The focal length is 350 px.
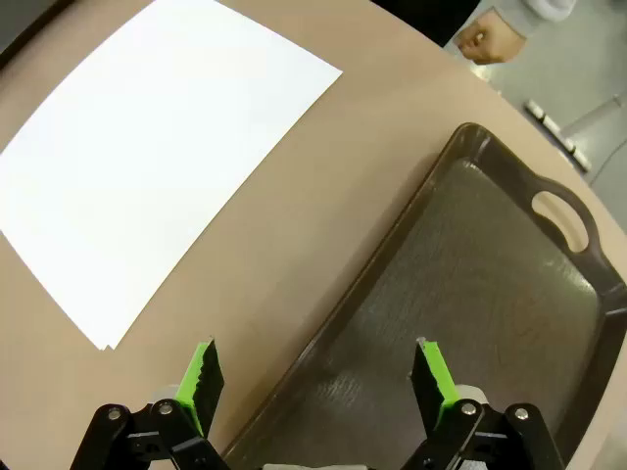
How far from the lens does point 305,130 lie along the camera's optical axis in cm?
27.3

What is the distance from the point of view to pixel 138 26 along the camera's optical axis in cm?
27.0

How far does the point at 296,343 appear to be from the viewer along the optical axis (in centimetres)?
24.4

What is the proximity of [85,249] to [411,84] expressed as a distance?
315mm

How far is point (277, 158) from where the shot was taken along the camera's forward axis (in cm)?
26.6

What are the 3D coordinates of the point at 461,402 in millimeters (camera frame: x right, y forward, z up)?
(44, 93, -48)

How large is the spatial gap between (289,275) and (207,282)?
5.9cm

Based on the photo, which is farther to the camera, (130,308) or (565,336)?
(565,336)

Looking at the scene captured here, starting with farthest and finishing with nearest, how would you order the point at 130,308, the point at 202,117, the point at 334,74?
the point at 334,74, the point at 202,117, the point at 130,308

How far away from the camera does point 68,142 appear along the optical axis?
24.2 centimetres

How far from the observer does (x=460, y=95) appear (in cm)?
30.5

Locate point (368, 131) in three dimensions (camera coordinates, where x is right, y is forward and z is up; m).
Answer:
(0.045, 0.281, 0.094)

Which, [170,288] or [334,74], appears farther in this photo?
[334,74]

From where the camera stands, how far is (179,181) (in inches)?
9.90

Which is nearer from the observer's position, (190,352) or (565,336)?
(190,352)

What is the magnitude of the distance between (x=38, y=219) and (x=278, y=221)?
0.206m

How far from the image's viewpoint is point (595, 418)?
27.3cm

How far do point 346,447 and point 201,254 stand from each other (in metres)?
0.178

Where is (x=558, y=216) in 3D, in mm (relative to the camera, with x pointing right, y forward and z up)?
(243, 292, 28)

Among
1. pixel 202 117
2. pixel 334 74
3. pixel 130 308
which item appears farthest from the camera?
pixel 334 74

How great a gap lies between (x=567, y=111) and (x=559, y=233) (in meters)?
1.851

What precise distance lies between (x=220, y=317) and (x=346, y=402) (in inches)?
4.28

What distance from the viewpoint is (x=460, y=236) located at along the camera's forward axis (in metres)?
0.271
